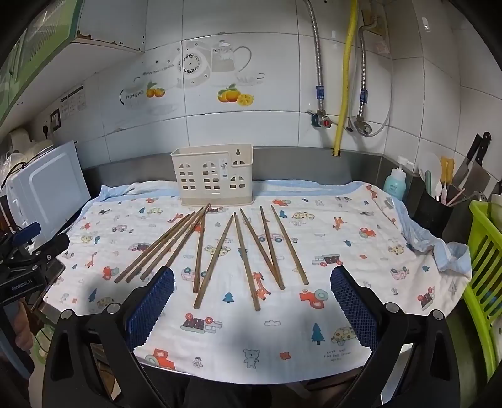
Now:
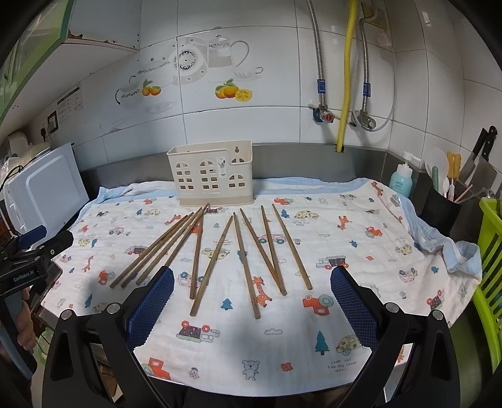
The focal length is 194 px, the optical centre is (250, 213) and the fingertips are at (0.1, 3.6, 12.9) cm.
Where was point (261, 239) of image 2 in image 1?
[260, 238]
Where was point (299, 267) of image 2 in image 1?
[296, 264]
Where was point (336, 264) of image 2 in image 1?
[331, 261]
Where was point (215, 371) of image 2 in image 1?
[218, 360]
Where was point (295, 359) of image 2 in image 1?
[293, 348]
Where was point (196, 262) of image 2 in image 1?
[198, 258]
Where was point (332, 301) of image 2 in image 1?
[327, 296]
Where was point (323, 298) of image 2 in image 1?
[318, 293]
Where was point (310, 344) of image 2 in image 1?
[306, 334]
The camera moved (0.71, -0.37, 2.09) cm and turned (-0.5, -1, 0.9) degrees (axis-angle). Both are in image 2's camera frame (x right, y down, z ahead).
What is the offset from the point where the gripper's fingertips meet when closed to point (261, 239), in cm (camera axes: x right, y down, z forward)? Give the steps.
In image 1: (260, 238)
Lens distortion: small
Corrected for the turn = (260, 238) rotated by (0.5, 1, -0.9) degrees = (264, 236)
Shift in x = 264 - 261 = 3 px, too small to triangulate
Estimated depth: about 36.3 cm
Right of the camera = (x - centre x) * depth / focal length = (261 - 250) * 36.3 / 194 = 2.1 cm
Down from the camera = (y - centre y) * depth / focal length = (239 - 213) * 36.3 / 194 = 4.9 cm
Offset = (right, down, depth) - fingertips = (2.1, 4.9, 36.3) - (0.1, 3.6, 12.9) = (2.0, 1.3, 23.4) cm
Would closing now pinch that exact spot? no
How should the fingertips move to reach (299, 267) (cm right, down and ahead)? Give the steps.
In image 1: (296, 264)
Lens distortion: small
Corrected for the turn = (296, 264) rotated by (0.5, 1, -0.9) degrees = (300, 262)
Shift in y = 262 - 267 = -5 px, too small to triangulate
Estimated depth: about 29.8 cm
Right of the camera: about 7.9 cm
Down from the camera: about 8.7 cm
Offset = (right, down, depth) - fingertips = (7.9, 8.7, 29.8) - (0.1, 3.6, 12.9) = (7.8, 5.1, 16.9) cm
Would closing now pinch that exact spot? no
